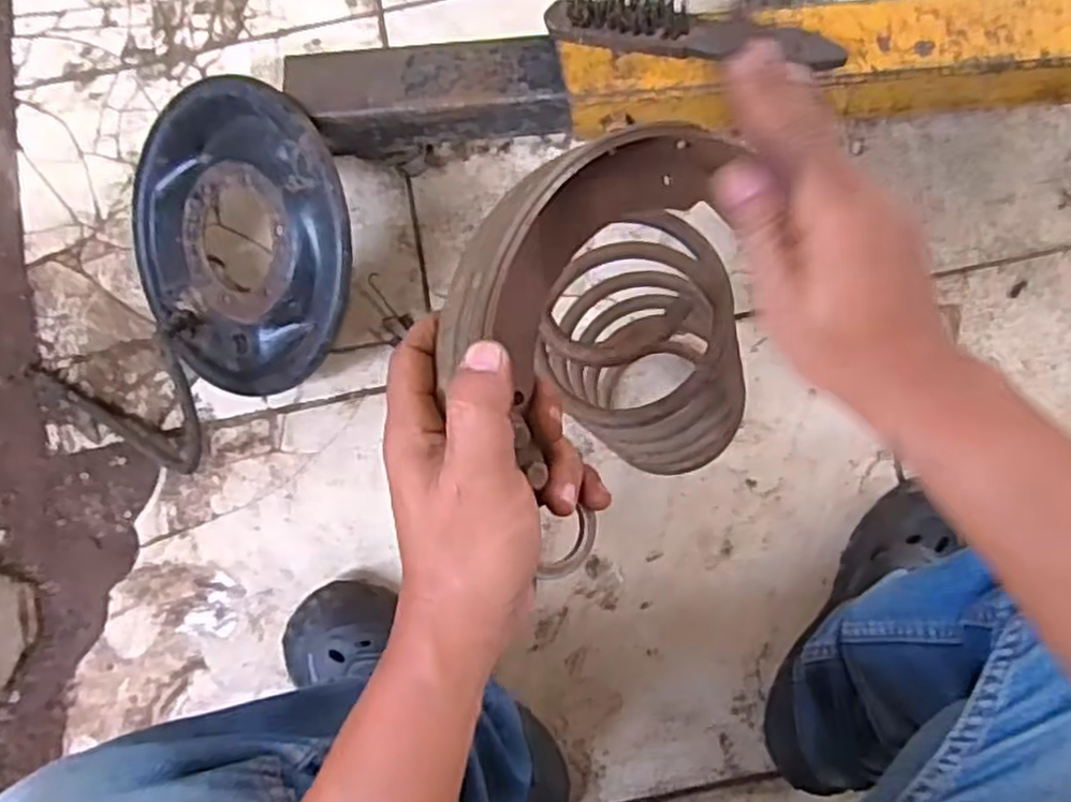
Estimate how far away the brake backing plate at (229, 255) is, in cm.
71.0
